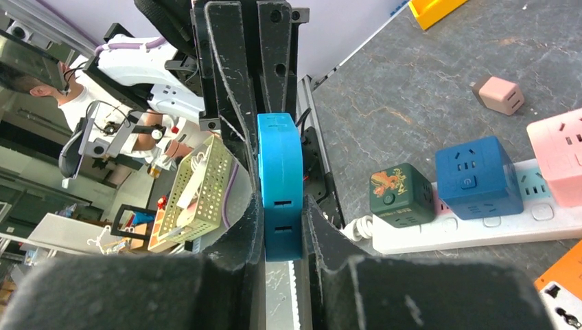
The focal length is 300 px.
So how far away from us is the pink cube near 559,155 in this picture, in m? 0.238 metres
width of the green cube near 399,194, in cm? 7.5 centimetres
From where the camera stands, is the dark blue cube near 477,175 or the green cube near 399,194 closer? the dark blue cube
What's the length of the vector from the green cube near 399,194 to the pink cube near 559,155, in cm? 13.9 centimetres
